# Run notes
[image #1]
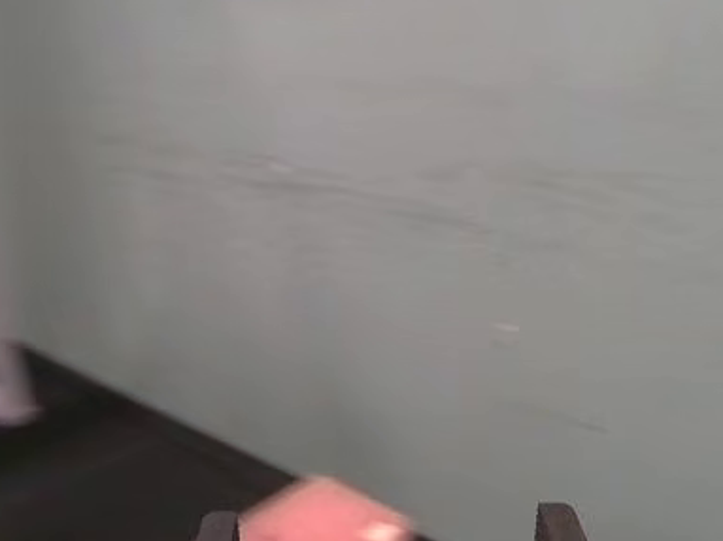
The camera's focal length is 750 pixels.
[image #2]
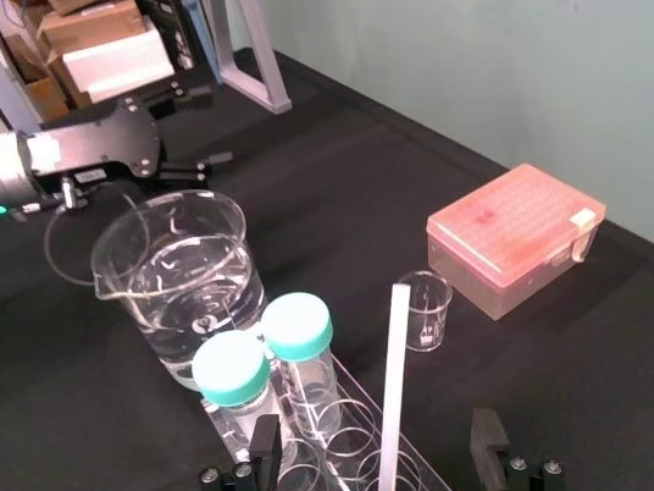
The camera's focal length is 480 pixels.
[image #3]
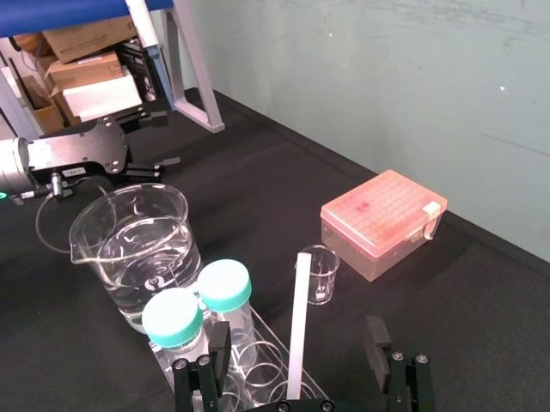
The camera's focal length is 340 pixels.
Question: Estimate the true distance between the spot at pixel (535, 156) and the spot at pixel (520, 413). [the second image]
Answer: Somewhere around 61.8cm.

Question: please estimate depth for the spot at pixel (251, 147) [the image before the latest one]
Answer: About 59.8cm from the camera.

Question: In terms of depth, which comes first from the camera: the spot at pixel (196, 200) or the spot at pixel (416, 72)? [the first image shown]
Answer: the spot at pixel (416, 72)

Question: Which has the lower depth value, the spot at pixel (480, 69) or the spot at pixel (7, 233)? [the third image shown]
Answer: It's the spot at pixel (7, 233).

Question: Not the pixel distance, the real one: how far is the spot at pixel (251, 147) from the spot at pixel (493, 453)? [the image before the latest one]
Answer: About 50.5cm, straight-line.

